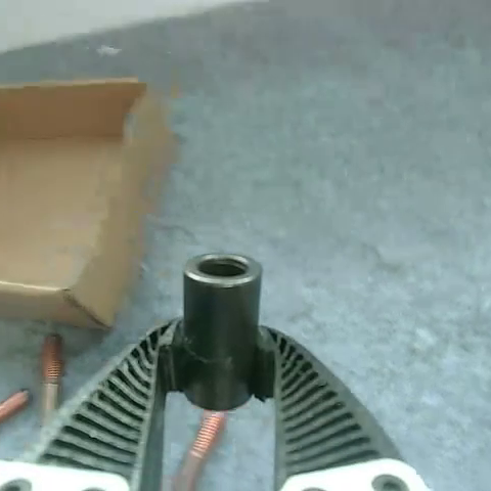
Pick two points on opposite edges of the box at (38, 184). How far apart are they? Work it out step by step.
Physical size: about 15.6 cm
Edges: (23, 317), (51, 83)
Size in the image = sqrt((51 - 23)^2 + (317 - 83)^2) = 236 px
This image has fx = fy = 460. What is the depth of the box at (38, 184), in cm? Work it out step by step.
Depth = focal length * physical size / size in the image = 460 * 15.6 / 236 = 30.4 cm
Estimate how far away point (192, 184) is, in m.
0.309
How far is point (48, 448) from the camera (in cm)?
7.9
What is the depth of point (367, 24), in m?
0.350
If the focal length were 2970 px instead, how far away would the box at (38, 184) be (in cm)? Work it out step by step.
Depth = focal length * physical size / size in the image = 2970 * 15.6 / 236 = 196.3 cm
